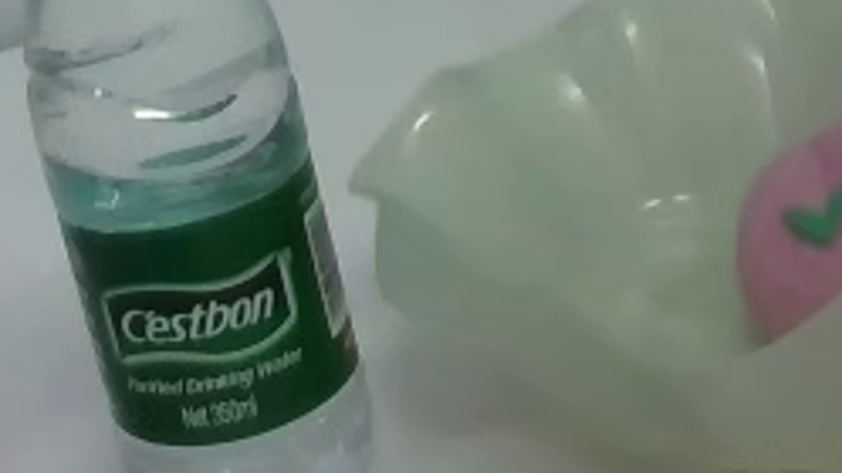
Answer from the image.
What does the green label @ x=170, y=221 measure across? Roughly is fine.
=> Approx. 6 cm.
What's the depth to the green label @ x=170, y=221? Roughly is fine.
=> Approx. 44 cm.
